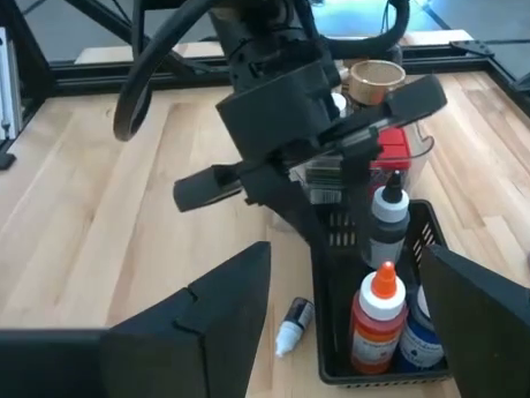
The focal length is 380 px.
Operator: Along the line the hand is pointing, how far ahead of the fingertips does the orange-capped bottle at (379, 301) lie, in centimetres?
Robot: I'd say 9.4 centimetres.
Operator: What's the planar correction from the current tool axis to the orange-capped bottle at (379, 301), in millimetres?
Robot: Shift 26 millimetres to the right and 86 millimetres down.
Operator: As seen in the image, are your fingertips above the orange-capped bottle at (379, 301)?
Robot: Yes.
